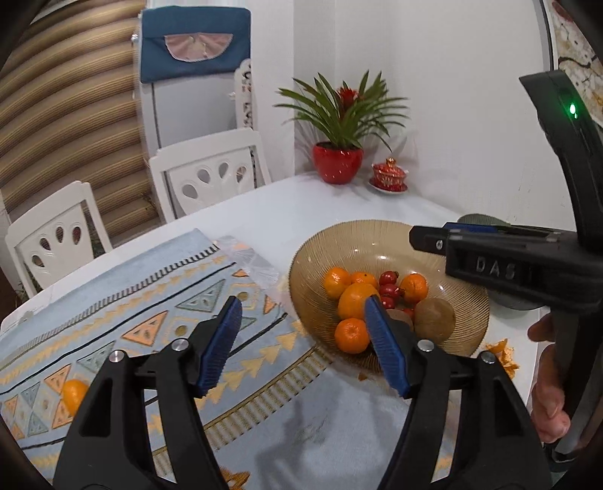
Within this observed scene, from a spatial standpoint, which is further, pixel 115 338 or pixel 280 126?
pixel 280 126

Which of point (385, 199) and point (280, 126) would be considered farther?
point (280, 126)

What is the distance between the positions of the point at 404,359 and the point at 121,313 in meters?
0.373

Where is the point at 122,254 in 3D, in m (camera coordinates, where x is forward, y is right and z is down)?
(0.404, -0.395, 0.030)

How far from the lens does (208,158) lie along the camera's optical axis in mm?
616

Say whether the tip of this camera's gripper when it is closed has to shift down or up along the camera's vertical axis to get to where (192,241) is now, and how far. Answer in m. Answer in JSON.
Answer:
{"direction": "up", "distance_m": 0.034}

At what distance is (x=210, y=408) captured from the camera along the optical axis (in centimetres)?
18.7

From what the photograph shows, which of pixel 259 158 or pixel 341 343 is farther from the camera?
pixel 259 158

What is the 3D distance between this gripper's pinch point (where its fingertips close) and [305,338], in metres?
0.157

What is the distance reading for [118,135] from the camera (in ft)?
3.581

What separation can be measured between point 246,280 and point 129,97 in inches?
64.30

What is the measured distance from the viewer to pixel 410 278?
307 millimetres

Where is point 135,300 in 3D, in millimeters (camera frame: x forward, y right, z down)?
(290, -261, 92)

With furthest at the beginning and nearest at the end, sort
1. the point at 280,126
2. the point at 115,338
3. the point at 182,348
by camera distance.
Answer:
the point at 280,126, the point at 115,338, the point at 182,348

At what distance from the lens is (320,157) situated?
25.24 inches

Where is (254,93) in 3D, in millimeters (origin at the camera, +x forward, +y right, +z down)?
(726, -173, -548)

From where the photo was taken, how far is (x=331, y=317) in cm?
29.6

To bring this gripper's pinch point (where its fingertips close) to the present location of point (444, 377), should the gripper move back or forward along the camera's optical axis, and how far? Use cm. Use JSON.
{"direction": "back", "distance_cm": 7.5}

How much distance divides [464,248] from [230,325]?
0.110m

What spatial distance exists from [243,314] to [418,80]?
0.710 meters

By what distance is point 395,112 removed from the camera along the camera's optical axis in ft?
1.917

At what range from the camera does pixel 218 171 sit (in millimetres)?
650

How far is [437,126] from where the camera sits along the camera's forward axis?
0.509m

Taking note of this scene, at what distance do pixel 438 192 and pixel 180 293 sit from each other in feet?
2.270

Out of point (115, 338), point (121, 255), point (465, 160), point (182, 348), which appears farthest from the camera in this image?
point (465, 160)

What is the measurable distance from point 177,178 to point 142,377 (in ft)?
2.060

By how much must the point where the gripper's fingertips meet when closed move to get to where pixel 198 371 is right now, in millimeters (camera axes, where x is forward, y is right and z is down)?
(-65, -35, 10)
